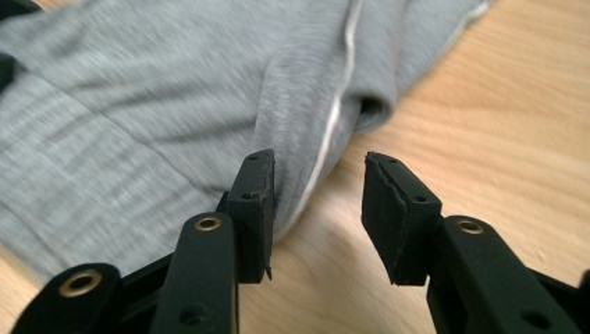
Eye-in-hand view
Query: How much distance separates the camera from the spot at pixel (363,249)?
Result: ~12.0cm
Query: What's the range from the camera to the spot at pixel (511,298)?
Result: ~4.9cm
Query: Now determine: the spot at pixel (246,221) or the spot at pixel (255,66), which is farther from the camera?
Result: The spot at pixel (255,66)
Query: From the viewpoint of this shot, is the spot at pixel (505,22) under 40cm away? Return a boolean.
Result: True
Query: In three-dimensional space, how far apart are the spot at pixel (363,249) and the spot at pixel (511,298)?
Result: ~7.3cm
